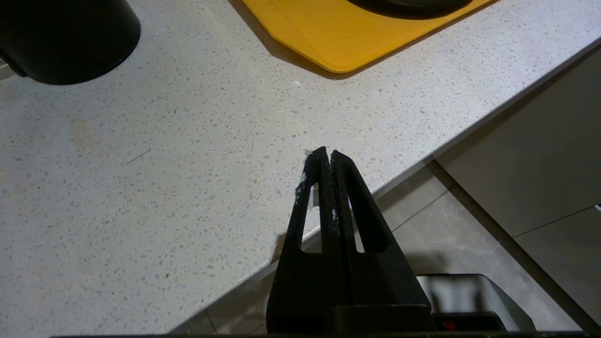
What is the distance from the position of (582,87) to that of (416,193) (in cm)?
64.1

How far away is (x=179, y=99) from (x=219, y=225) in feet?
0.50

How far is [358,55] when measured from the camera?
33.7 centimetres

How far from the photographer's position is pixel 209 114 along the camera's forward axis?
313 mm

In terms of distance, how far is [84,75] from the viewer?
326 millimetres

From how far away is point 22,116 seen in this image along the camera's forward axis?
0.31 m

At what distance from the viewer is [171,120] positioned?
1.012 ft

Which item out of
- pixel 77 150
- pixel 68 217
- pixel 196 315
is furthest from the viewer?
pixel 77 150

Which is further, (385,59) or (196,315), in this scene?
(385,59)

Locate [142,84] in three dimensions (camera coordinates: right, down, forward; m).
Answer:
(-0.173, -0.097, 0.332)

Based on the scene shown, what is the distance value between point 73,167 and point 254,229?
0.18m

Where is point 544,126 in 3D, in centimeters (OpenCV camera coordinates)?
(57.6, -11.1, 71.4)

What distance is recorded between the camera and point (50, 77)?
0.32m

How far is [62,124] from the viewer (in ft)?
1.00

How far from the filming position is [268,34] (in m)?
0.37

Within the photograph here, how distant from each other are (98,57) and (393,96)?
31.7cm

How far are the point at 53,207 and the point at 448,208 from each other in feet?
3.87

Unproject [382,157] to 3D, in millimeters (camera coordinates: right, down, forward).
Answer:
(77, -15, 289)

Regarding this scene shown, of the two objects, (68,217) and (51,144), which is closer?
(68,217)

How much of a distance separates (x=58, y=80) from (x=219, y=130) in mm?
188

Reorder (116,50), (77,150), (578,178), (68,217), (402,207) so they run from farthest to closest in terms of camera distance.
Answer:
(402,207)
(578,178)
(116,50)
(77,150)
(68,217)

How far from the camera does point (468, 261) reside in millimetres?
1056

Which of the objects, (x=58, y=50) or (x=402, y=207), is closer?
(x=58, y=50)
